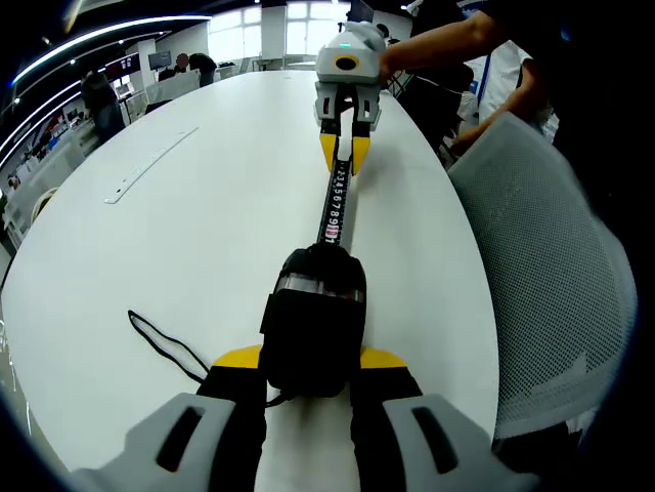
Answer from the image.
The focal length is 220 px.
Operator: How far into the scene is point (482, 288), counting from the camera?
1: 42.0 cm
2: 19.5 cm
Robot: 2: 19.5 cm
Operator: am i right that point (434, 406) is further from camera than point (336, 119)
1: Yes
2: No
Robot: 2: No
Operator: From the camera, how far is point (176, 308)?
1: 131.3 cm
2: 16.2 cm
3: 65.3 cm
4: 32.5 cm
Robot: 2: 16.2 cm
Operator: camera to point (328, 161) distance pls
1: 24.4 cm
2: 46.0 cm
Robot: 1: 24.4 cm
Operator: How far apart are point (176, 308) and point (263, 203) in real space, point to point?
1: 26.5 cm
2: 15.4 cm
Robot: 2: 15.4 cm
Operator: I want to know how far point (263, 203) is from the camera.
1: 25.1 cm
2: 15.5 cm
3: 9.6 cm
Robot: 1: 25.1 cm
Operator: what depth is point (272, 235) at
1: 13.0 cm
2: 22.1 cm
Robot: 2: 22.1 cm
